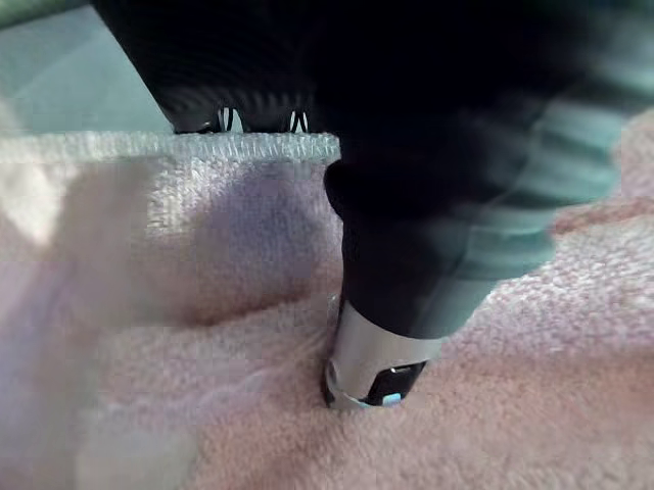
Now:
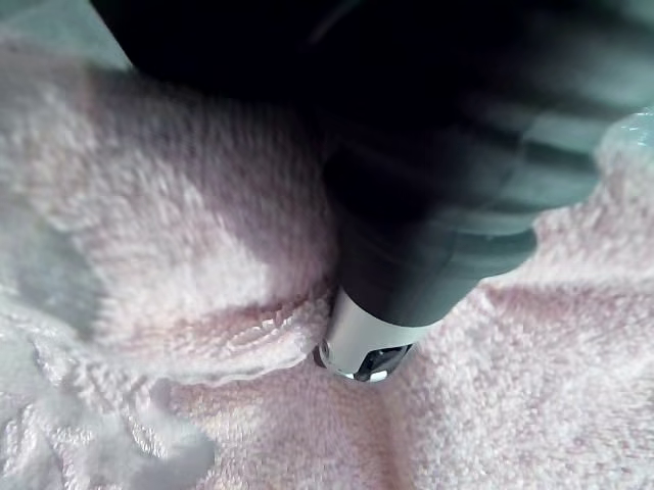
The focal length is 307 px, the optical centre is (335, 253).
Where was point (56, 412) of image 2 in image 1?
out of view
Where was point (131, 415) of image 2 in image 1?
out of view
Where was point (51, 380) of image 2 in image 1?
out of view
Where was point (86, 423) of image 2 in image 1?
out of view
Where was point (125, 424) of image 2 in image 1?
out of view
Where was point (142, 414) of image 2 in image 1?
out of view
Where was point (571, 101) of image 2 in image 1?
on the gripper
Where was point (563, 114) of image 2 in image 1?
on the gripper
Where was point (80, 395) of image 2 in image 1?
out of view
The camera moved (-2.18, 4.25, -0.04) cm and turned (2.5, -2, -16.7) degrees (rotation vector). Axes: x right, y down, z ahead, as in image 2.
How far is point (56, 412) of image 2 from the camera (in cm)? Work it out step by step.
Same point in image 1: out of view, so can't triangulate
Estimated depth ≈ 16.1 cm
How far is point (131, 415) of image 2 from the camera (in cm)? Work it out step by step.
Same point in image 1: out of view, so can't triangulate
Estimated depth ≈ 13.7 cm
